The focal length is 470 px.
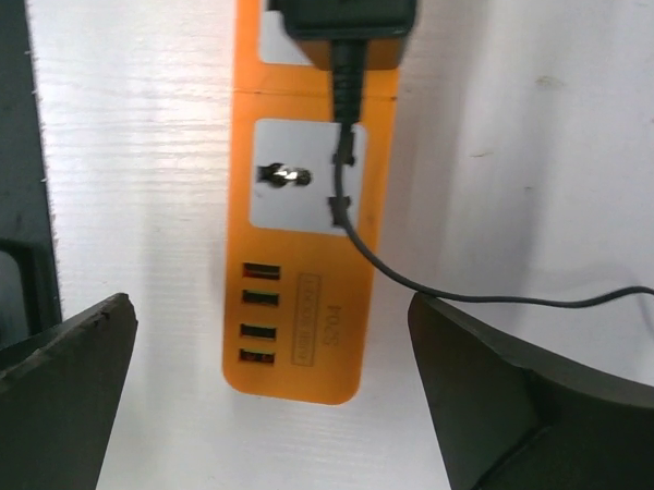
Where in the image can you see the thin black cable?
(511, 302)

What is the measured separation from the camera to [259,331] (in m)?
0.160

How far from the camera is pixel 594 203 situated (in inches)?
6.72

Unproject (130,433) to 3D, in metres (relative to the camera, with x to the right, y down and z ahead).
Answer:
(-0.090, 0.087, 0.206)

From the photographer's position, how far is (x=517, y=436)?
0.089 metres

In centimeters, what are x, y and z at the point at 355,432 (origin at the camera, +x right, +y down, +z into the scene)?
(1.2, 7.9, 19.8)

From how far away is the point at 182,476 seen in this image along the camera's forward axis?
20.9 centimetres

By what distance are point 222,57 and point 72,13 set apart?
6.0cm

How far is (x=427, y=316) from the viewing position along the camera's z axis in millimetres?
138

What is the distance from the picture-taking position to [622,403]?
6.9 cm

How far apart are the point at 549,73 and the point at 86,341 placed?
0.161m

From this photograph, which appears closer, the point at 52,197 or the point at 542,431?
the point at 542,431

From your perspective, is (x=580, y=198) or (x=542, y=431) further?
(x=580, y=198)

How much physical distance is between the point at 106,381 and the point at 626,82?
7.20 inches

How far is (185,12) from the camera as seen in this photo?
0.162 metres

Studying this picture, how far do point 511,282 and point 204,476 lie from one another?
156 mm

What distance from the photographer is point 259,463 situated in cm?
20.5

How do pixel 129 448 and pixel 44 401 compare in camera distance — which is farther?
pixel 129 448
